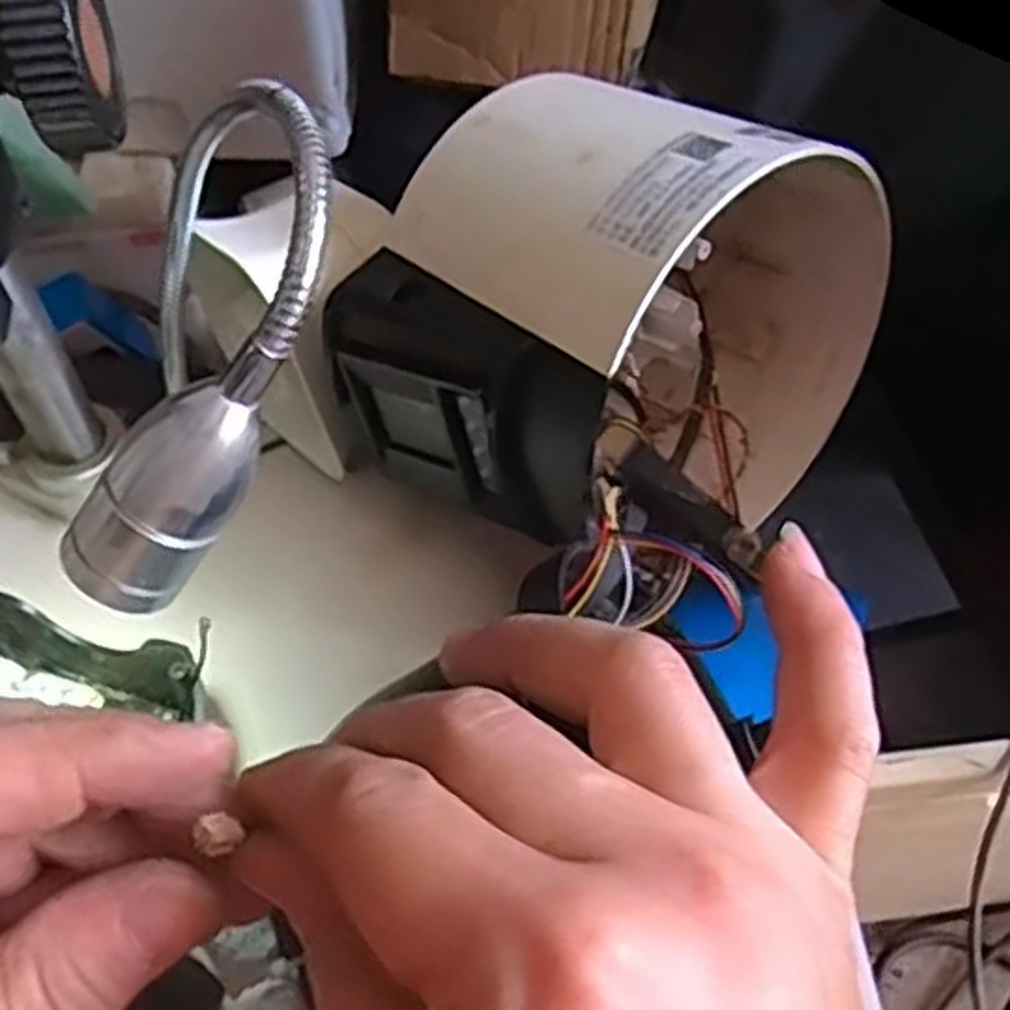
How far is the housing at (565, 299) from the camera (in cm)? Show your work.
Edges: (323, 313), (882, 313)
Physical size ≈ 18.1 cm
Size in pixels = 882 - 323 = 559 px
Focal length ≈ 1060 px
Distance = focal length · physical size / size in pixels = 1060 · 18.1 / 559 = 34.3 cm
